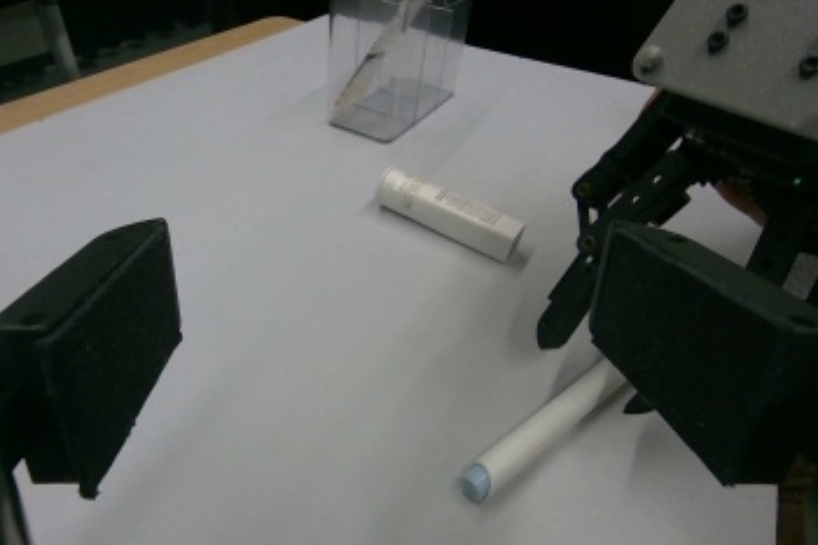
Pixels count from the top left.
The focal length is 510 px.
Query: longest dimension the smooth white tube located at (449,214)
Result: 8.9 centimeters
